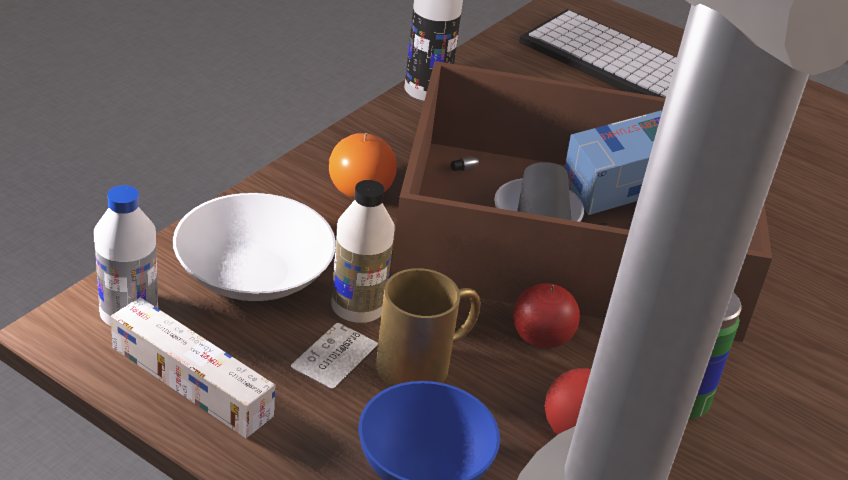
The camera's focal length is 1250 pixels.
From the camera, how far is the box seen at column 193, row 367, in meters? -> 1.21m.
How far is the card seen at column 334, row 355 from me, looking through this camera, in meters? -> 1.31m.
Which of these is closer to the viewer: the point at column 129, row 318 or the point at column 491, row 14? -> The point at column 129, row 318.
From where this photo was taken, how far away is the point at column 249, row 294, in meters? -> 1.31m.
Based on this photo, what's the distance between the card seen at column 334, row 355 and the bowl seen at column 254, row 245, in meters? -> 0.20m.
Depth-wise, the point at column 520, row 138 or the point at column 303, row 366: which comes first? -> The point at column 303, row 366.
Roughly how far is the point at column 520, row 138 from the box seen at column 193, row 367 in the actual scene, in meters? -> 0.59m.
